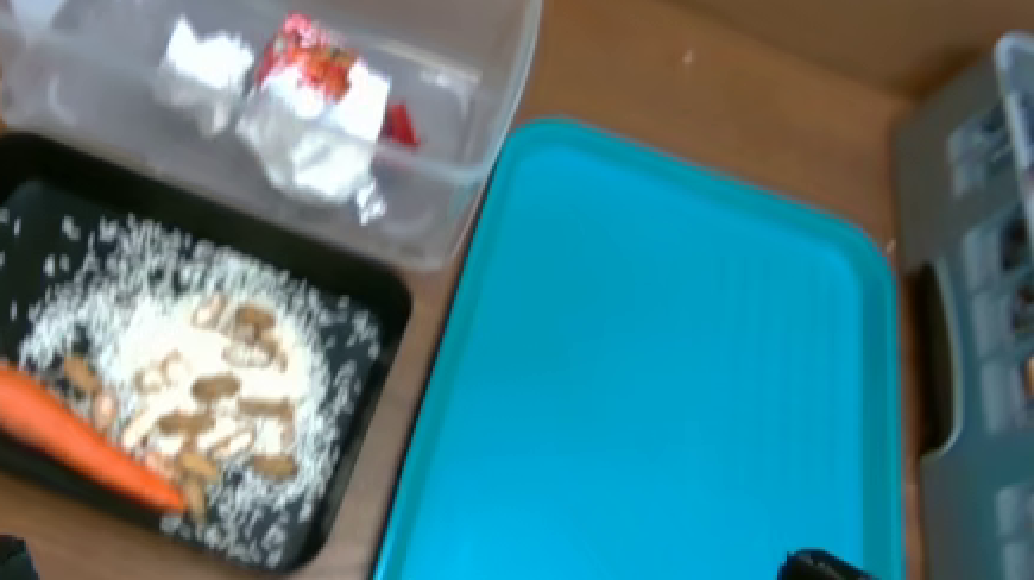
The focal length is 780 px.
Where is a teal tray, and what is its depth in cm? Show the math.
Position in the image: (657, 433)
Opposite edges: (424, 403), (902, 548)
Size in pixels = sqrt((902 - 424)^2 + (548 - 403)^2) = 500 px
Physical size: about 30.5 cm
Distance = focal length * physical size / size in pixels = 780 * 30.5 / 500 = 47.6 cm
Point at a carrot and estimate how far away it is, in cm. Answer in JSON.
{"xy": [17, 407], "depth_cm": 39.5}
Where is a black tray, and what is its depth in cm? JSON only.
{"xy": [22, 172], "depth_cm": 47.6}
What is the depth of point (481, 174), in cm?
42.2
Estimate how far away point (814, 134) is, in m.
0.64
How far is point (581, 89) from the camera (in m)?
0.61
